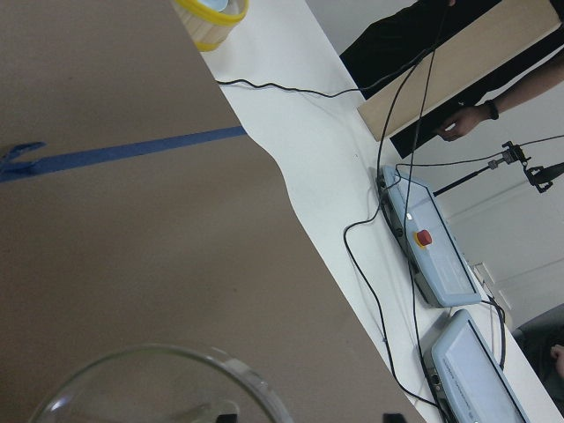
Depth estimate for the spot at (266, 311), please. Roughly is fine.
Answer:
about 31 cm
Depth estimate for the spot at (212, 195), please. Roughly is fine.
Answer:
about 33 cm
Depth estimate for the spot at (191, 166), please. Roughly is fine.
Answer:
about 33 cm
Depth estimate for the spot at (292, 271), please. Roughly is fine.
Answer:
about 35 cm
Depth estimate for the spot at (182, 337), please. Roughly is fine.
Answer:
about 25 cm
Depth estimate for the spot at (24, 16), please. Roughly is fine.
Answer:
about 29 cm
